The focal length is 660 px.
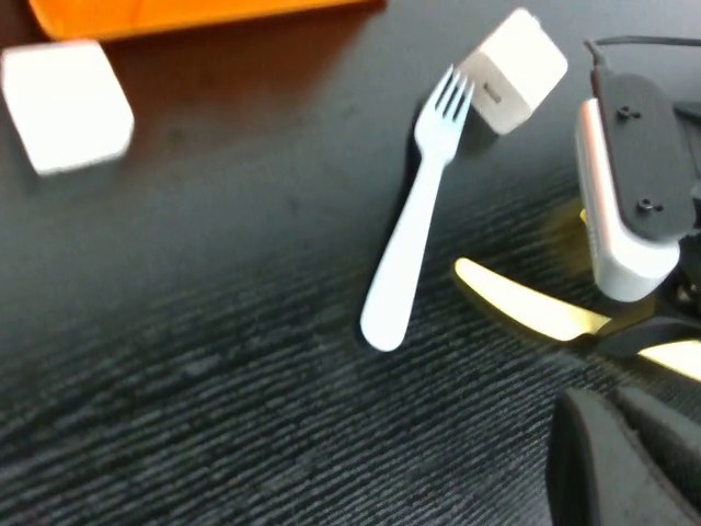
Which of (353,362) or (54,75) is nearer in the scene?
(54,75)

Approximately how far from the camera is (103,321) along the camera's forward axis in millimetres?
261

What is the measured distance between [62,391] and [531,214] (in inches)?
10.80

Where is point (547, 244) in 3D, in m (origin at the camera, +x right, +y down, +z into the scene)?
(0.119, -0.017, 0.394)

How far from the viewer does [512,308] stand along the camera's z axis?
0.359 meters

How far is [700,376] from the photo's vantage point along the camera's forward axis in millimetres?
341

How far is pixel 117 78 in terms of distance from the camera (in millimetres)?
299

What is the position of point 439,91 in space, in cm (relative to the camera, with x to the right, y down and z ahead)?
(5.4, -10.5, 38.5)

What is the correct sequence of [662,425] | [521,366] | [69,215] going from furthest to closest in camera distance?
[521,366] > [69,215] > [662,425]

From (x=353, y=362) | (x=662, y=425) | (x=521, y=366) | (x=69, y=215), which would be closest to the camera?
(x=662, y=425)

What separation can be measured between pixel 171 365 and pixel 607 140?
0.653 feet

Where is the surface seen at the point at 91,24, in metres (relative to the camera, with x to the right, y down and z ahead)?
(-0.109, -0.107, 0.287)

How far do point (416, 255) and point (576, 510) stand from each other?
24.4cm

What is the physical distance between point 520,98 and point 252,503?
10.30 inches

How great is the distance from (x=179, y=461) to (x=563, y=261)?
0.251 m

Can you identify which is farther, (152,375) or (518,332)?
(518,332)

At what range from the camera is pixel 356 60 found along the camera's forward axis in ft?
1.218

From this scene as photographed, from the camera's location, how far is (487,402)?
1.098 feet

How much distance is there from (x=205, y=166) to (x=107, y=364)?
3.97 inches

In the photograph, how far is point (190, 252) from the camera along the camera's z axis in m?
0.287

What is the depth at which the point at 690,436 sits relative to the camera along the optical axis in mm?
92

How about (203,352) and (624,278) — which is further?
(203,352)

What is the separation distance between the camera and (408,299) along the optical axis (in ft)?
1.066
